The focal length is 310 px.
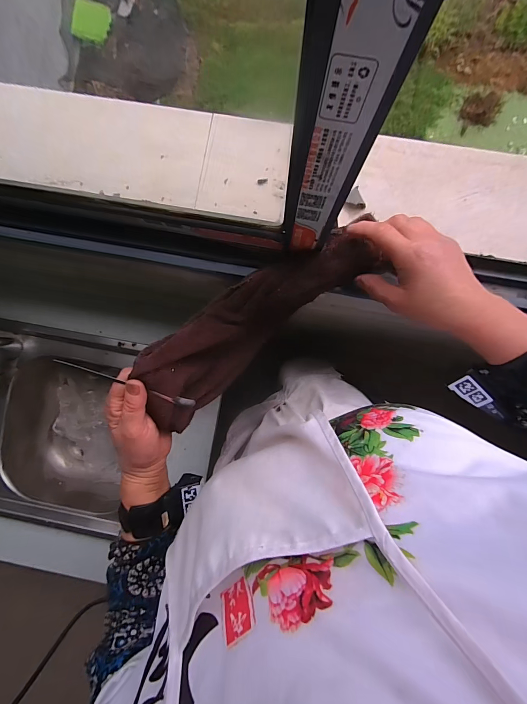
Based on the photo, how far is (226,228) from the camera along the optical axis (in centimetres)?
38.1

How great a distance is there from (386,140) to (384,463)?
0.417 meters

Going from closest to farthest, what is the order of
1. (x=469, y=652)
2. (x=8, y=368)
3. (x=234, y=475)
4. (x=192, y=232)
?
1. (x=469, y=652)
2. (x=234, y=475)
3. (x=192, y=232)
4. (x=8, y=368)

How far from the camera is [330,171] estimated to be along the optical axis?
0.757 ft

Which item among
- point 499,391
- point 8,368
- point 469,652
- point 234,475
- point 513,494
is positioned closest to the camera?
point 469,652

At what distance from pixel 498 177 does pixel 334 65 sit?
39.4 cm

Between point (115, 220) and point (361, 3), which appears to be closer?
point (361, 3)

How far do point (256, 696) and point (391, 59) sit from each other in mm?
296

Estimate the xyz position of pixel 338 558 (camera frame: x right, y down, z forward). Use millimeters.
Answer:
(42, 118, 176)

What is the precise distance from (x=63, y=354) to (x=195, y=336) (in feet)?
1.668

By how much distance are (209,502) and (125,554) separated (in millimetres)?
169

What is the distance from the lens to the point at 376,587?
6.13 inches

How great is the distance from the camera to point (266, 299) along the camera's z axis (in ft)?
1.343

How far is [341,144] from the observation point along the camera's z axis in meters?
0.202

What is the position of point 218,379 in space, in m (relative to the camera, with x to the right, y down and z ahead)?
(-0.060, 0.037, 0.411)

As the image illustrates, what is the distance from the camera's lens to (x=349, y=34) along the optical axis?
0.137m

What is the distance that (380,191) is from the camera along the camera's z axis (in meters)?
0.422

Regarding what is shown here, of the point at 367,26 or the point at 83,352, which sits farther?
the point at 83,352

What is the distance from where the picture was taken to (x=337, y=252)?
37.5cm

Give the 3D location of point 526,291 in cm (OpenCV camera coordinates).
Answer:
(33.5, -7.5, 41.8)

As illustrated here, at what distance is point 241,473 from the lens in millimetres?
261

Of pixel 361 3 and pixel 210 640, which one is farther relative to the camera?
pixel 210 640

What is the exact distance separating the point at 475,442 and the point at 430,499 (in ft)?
0.245
